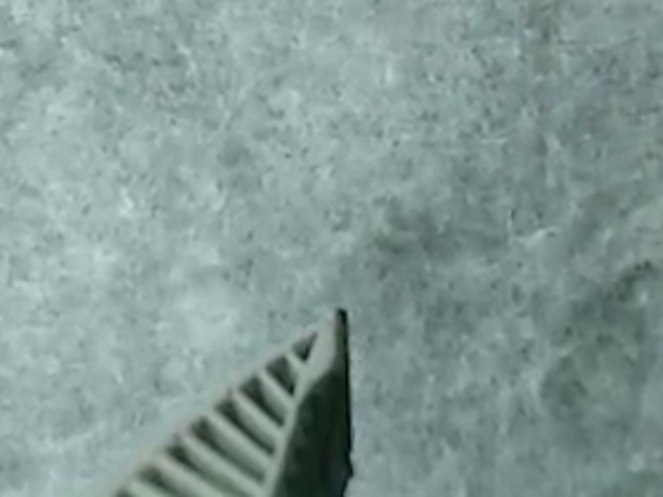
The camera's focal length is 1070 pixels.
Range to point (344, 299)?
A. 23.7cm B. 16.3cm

B

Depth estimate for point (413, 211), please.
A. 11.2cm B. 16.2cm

B

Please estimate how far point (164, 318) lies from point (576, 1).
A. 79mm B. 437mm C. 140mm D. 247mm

A

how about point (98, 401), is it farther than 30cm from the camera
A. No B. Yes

A

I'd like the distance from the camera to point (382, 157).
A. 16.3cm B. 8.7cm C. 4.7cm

A

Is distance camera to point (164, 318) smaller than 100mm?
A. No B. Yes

A

